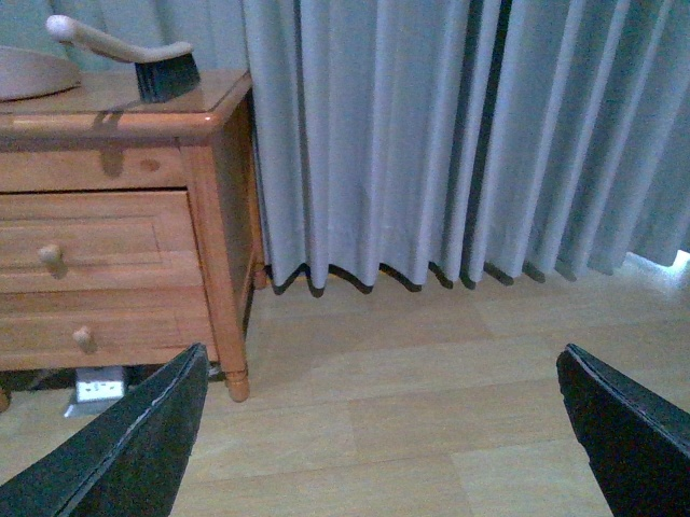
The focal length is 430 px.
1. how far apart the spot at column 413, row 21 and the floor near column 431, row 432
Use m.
0.735
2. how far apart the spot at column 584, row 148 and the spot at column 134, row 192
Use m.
0.834
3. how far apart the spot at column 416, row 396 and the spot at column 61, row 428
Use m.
0.614
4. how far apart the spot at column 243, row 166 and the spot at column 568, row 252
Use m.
0.785
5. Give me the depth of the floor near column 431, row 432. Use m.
0.743
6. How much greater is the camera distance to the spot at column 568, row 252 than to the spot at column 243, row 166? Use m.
0.224
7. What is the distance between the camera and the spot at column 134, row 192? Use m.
0.551
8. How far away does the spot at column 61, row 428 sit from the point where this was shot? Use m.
0.700
